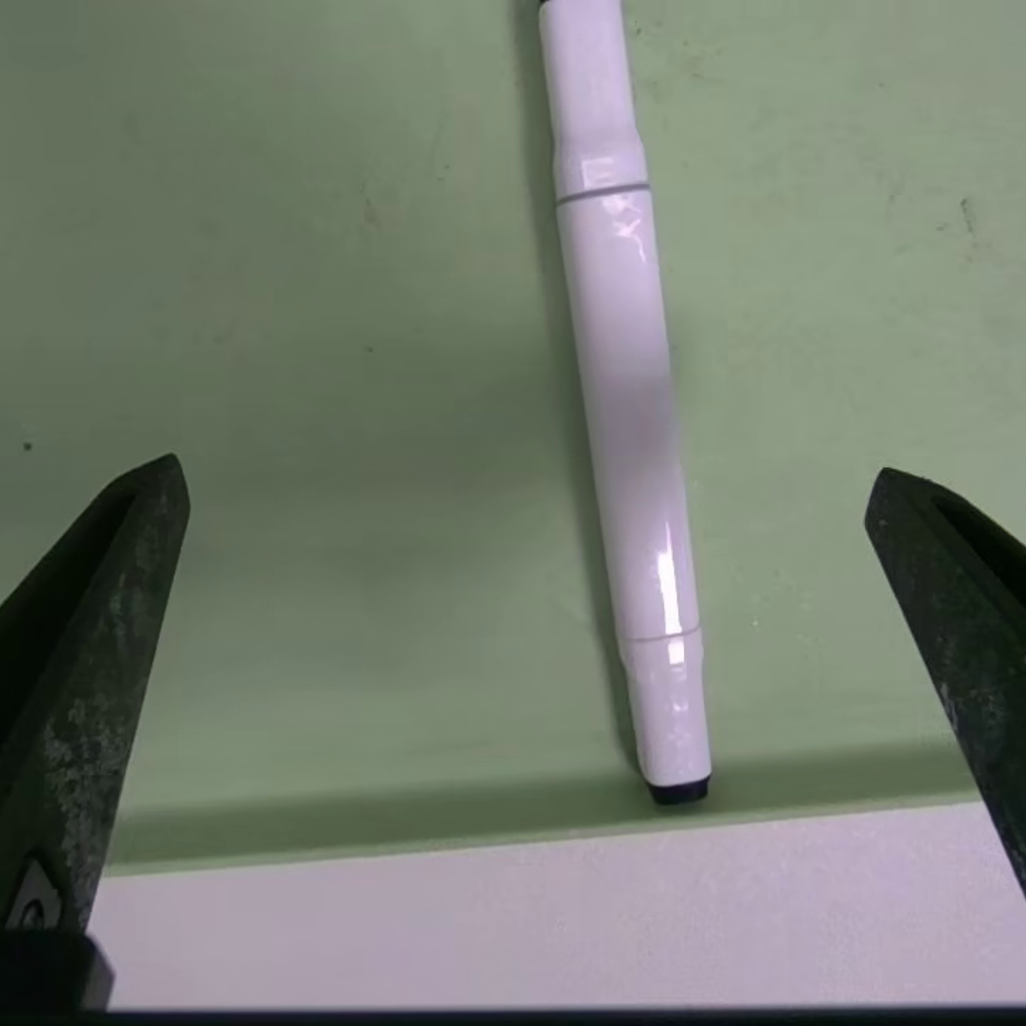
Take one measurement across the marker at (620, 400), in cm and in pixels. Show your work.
True size ≈ 1.7 cm
Opposite edges: (584, 405), (675, 394)
Size in the image = sqrt((675 - 584)^2 + (405 - 394)^2) = 92 px
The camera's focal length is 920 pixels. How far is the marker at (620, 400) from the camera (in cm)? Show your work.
Depth = focal length * true size / size in the image = 920 * 1.7 / 92 = 17.0 cm
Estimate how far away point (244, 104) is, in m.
0.165
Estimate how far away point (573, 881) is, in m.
0.201
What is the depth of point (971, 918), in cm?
20.5
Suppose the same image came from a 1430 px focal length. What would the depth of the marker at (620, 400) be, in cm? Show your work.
Depth = focal length * true size / size in the image = 1430 * 1.7 / 92 = 26.4 cm
